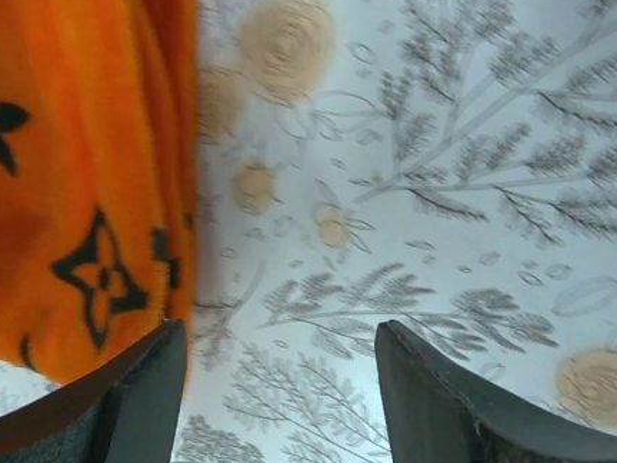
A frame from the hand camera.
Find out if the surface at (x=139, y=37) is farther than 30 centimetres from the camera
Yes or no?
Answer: No.
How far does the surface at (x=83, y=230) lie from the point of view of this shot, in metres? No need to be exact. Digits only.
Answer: 0.23
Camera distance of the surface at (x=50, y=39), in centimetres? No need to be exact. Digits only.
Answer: 21
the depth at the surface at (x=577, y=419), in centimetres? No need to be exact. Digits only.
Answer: 18
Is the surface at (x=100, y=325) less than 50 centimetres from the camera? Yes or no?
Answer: Yes.
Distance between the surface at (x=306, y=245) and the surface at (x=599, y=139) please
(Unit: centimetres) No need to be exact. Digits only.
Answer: 11
